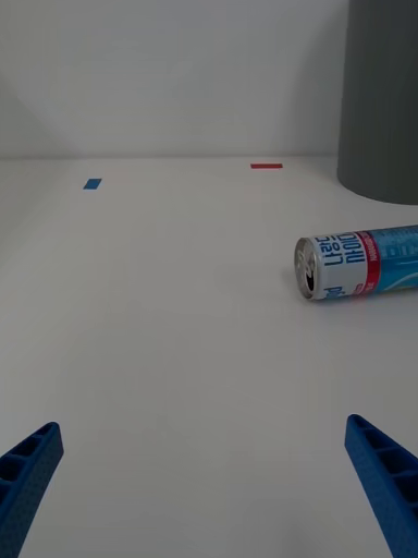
Question: Find which of the surface at (x=289, y=294) and the surface at (x=134, y=356) lies farther from the camera.
Answer: the surface at (x=289, y=294)

Question: How much distance separates the camera from the can at (x=381, y=262)?
Answer: 34.1 centimeters

Question: Are the camera and the surface at (x=249, y=277) separated by more than 98 centimeters? (yes/no)
Answer: no

Question: What's the depth of the surface at (x=150, y=45) in this frame?
Answer: 58.4 centimeters

Question: Can you tell me which is farther away, the surface at (x=98, y=469) or the surface at (x=388, y=167)?
Answer: the surface at (x=388, y=167)

Question: What's the straight distance from the surface at (x=388, y=167) over to the can at (x=381, y=262)?
Answer: 20.4 centimeters

Question: The surface at (x=69, y=162) — depth?
Answer: 66.2 centimeters

